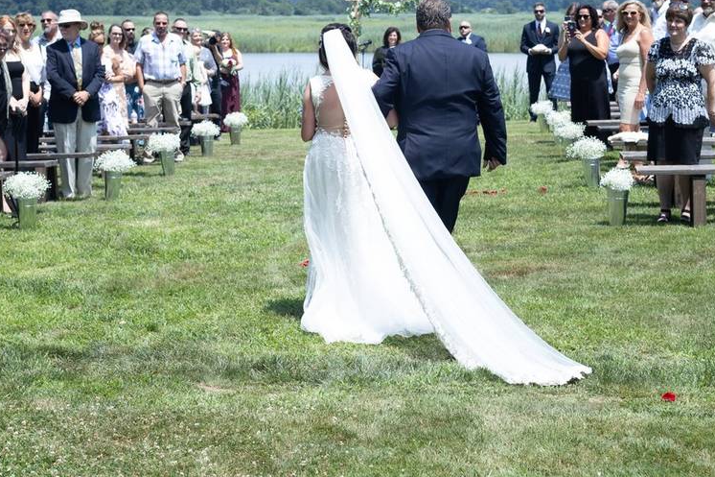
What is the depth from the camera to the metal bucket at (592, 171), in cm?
1597.7
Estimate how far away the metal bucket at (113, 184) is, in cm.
1615.6
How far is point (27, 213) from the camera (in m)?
13.70
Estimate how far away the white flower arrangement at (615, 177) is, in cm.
1270.3
